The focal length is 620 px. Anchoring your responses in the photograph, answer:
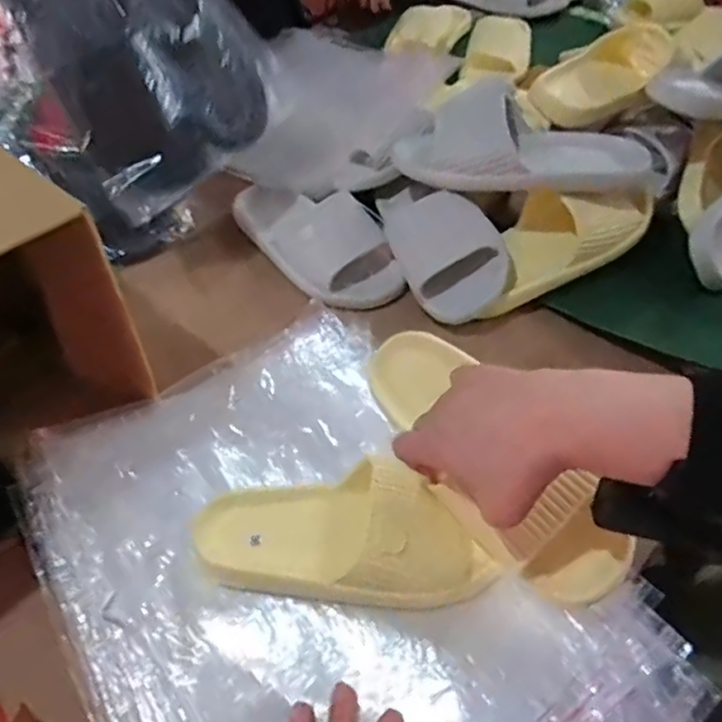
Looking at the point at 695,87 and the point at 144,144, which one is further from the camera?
the point at 695,87

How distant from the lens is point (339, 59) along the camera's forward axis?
1.063m

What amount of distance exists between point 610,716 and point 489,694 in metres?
0.076

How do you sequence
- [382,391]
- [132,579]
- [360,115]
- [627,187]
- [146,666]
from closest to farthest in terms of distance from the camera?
[146,666] < [132,579] < [382,391] < [627,187] < [360,115]

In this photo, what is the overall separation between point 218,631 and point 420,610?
144 mm

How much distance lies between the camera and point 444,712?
405mm

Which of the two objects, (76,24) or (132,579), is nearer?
(132,579)

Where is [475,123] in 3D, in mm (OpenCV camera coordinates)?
(122, -253, 660)

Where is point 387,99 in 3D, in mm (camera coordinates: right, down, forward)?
(43, -416, 985)

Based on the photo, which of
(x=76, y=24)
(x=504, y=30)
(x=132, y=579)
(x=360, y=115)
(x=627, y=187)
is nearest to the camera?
(x=132, y=579)

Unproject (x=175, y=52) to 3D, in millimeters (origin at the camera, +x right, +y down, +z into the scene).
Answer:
(-184, -307, 615)

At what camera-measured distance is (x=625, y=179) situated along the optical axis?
2.132ft

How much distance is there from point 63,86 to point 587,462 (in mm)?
572

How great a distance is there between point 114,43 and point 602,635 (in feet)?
2.117

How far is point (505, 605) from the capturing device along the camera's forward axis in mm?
438

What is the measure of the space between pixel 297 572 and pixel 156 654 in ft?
0.357

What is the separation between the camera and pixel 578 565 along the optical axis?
0.412m

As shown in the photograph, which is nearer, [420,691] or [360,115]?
[420,691]

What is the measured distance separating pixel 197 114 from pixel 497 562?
533 millimetres

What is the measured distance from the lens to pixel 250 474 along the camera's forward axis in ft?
1.728

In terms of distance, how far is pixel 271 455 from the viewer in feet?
1.758

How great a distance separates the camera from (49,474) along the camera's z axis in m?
0.490

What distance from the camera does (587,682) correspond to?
410 millimetres
